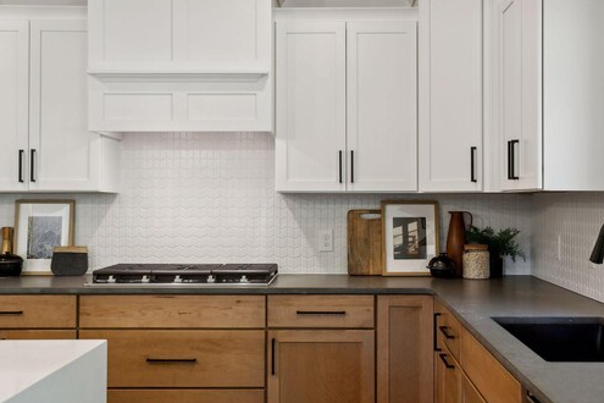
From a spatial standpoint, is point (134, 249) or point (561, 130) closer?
point (561, 130)

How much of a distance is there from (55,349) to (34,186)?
6.24 ft

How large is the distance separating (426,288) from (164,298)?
4.14 ft

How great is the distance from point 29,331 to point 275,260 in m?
1.30

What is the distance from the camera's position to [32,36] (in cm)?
329

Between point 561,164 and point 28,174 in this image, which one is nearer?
point 561,164

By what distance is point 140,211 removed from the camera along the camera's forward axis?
11.6ft

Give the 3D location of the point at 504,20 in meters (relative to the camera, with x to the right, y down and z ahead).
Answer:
(0.94, -0.84, 2.75)

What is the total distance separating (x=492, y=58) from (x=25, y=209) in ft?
8.93

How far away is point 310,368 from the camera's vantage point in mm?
2867

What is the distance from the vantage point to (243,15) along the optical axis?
3.08 metres

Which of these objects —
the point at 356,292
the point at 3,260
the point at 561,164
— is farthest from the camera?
the point at 3,260

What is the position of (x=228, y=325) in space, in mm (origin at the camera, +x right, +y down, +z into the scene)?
(-351, 596, 2887)

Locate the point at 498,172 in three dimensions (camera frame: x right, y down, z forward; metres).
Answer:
(0.95, -0.14, 2.85)

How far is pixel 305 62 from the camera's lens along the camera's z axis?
10.4 feet

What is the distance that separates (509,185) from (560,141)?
17.6 inches

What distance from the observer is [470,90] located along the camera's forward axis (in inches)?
115

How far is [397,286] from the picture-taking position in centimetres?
290

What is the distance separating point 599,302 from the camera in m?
2.36

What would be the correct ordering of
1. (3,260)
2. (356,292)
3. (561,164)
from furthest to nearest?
(3,260), (356,292), (561,164)

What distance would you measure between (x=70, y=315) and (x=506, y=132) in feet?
7.37

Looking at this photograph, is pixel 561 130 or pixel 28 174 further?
pixel 28 174

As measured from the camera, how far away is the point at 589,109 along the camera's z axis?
2234 mm
